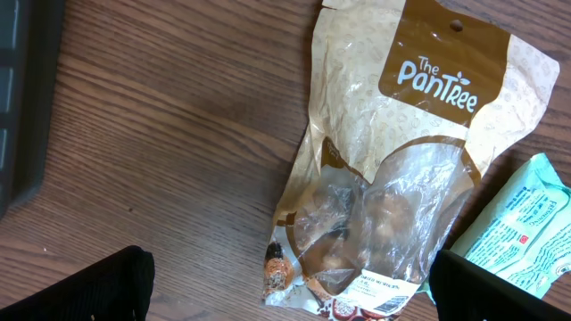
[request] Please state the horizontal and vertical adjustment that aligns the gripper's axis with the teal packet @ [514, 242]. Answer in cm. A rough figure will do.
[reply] Move 15 centimetres to the right and 6 centimetres down.
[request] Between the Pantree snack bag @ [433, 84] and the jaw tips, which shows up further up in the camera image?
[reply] In the camera image, the Pantree snack bag @ [433, 84] appears further up.
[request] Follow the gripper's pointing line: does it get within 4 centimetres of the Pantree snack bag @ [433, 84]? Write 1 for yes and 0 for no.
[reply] 0
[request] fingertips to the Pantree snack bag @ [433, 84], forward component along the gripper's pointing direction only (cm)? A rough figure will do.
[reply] Estimated 9 centimetres.
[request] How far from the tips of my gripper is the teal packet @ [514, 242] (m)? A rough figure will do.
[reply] approx 0.18 metres
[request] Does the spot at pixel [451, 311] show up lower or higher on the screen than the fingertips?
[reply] In the image, the spot at pixel [451, 311] appears lower than the fingertips.
